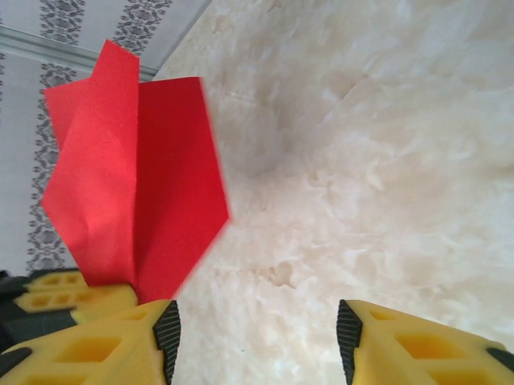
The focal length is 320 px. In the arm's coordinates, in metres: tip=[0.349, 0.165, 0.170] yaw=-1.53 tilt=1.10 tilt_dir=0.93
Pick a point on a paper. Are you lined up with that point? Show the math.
Paper: at (136, 184)
Where the gripper would land if lowered straight down: (488, 278)
Offset right in the picture ≈ -0.122 m
Offset up in the picture ≈ 0.058 m
Picture right, in the arm's axes = (cos(yaw), sin(yaw)) = (cos(-1.53), sin(-1.53)) = (0.041, -0.999)
Picture up, in the arm's axes = (-sin(yaw), cos(yaw)) = (0.999, 0.041)
Move = offset right × picture right + offset up × picture up = -0.122 × (0.041, -0.999) + 0.058 × (0.999, 0.041) = (0.053, 0.124) m
New position = tip + move = (0.349, 0.165) + (0.053, 0.124) = (0.402, 0.289) m
Length of the move = √(0.053² + 0.124²) = 0.135 m
Lined up (within 0.02 m)? 0.135 ≥ 0.02, so no
